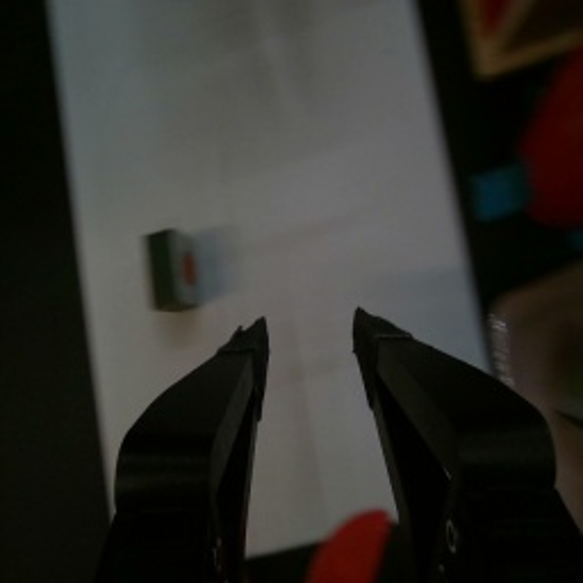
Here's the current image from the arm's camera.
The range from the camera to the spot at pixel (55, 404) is 10.3 inches.
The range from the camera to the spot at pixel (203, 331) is 9.9 inches.
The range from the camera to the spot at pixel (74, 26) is 10.9 inches.
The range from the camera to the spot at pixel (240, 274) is 9.9 inches.
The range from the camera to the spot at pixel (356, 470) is 9.4 inches.
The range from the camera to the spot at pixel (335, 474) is 9.4 inches.
